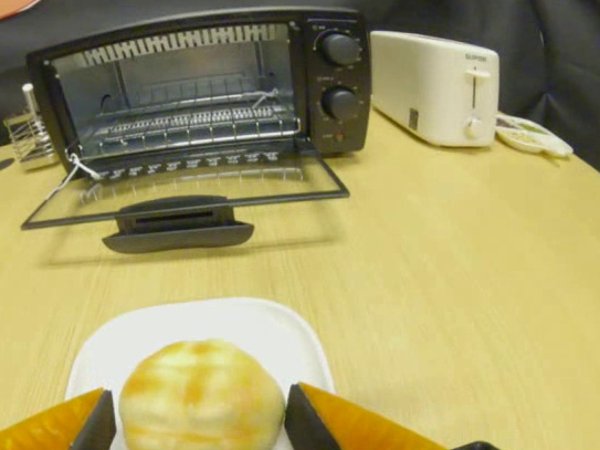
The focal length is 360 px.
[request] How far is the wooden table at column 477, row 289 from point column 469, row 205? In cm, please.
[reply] Close to 13.2cm.
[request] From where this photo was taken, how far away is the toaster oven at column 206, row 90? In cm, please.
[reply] 49.4cm or so.
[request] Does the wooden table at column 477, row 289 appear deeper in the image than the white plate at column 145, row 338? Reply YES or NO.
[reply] YES
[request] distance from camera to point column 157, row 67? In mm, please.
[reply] Close to 459mm.
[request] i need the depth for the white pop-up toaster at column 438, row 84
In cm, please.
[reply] 38.8cm.
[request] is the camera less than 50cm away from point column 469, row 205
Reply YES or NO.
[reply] YES
